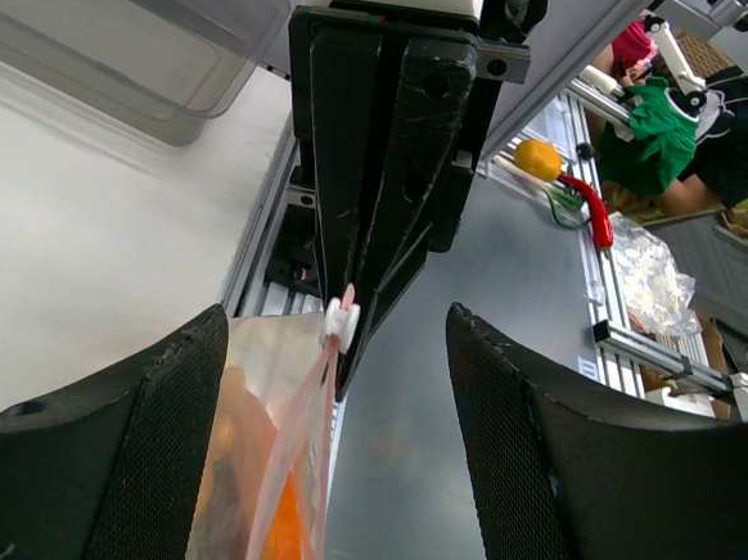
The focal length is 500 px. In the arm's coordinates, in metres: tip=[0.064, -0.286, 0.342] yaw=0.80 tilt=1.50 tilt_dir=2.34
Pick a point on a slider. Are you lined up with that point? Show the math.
Slider: at (339, 319)
Spot straight below the gripper: (164, 496)
Error right in the picture ≈ 0.008 m
Error up in the picture ≈ 0.006 m
Picture right, in the arm's axes = (cos(yaw), sin(yaw)) = (cos(0.80), sin(0.80)) = (0.697, 0.717)
Picture up, in the arm's axes = (-sin(yaw), cos(yaw)) = (-0.717, 0.697)
Move = error right · picture right + error up · picture up = 0.008 · (0.697, 0.717) + 0.006 · (-0.717, 0.697) = (0.001, 0.010) m
Target = tip + move = (0.064, -0.286) + (0.001, 0.010) = (0.065, -0.276) m
Distance to move = √(0.001² + 0.010²) = 0.010 m
Lined up (within 0.02 m)? 0.010 < 0.02, so yes
